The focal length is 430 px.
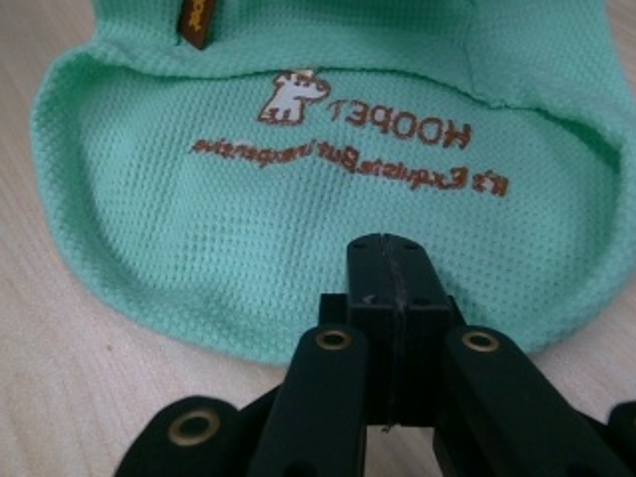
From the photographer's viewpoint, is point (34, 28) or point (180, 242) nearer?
point (180, 242)

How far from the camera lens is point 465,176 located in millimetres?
106

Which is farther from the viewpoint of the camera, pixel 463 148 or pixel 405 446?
pixel 463 148

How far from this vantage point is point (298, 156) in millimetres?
119

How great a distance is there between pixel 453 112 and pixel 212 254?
7.8cm

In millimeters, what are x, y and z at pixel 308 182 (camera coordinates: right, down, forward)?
(-2, -14, 112)

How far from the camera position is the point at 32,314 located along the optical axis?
0.127 metres

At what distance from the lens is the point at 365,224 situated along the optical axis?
0.106 meters

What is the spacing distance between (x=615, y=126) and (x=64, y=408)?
0.153 metres

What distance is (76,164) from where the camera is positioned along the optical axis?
0.473ft

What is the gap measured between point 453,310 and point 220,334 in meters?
0.057

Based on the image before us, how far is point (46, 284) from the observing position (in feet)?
0.427

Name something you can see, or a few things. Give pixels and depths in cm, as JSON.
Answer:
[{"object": "green garment", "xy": [316, 208], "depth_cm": 10.8}]

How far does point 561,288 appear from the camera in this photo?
9.0 centimetres

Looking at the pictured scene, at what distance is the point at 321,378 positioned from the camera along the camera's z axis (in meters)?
0.061

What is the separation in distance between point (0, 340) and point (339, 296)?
102mm

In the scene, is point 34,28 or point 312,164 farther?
point 34,28

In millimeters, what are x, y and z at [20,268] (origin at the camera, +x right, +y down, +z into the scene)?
(-89, 9, 134)
